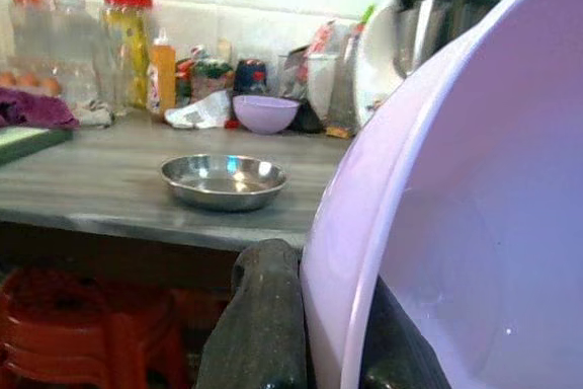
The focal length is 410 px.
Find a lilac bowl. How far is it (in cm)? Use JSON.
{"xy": [264, 115], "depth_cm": 85.4}
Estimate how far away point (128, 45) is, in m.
0.93
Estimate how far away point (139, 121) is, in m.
0.89
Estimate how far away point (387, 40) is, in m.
0.83
